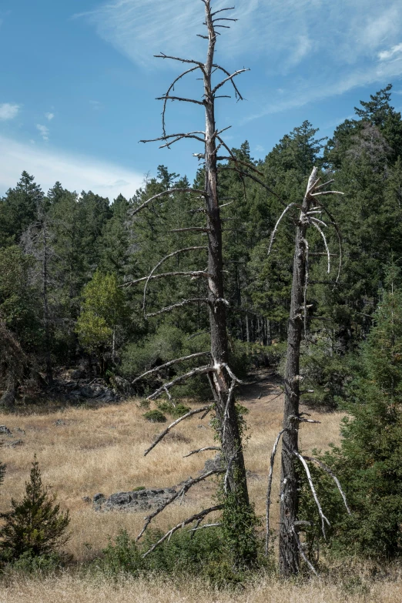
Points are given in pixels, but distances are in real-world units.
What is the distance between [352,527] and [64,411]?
24575 millimetres

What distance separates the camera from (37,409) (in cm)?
3192

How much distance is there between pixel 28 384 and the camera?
34.3m

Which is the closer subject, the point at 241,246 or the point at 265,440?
the point at 265,440

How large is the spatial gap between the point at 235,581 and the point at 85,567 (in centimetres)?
441

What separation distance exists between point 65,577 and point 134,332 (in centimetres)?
3416

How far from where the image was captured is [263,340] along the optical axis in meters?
50.6

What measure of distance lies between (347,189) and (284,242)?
6.61 meters

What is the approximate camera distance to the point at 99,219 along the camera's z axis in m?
69.2

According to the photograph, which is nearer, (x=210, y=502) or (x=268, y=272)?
(x=210, y=502)

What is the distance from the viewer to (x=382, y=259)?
36.7 meters

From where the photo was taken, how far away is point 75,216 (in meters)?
54.8

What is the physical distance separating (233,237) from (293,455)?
3926cm

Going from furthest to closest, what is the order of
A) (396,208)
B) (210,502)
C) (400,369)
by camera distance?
(396,208)
(210,502)
(400,369)

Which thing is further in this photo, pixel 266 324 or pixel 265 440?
pixel 266 324

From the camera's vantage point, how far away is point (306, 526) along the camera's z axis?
27.2 ft

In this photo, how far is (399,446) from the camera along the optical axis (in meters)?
11.2

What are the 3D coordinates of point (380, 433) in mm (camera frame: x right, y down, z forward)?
(4366, 3230, 11641)

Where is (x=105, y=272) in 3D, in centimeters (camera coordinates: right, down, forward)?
(-942, -288, 4691)

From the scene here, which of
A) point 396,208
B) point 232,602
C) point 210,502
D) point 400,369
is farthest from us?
point 396,208

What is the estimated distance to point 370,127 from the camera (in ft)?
184

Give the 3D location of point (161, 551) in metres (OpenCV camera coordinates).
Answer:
(-0.70, 4.43, 8.48)

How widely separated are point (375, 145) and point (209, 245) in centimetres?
5164
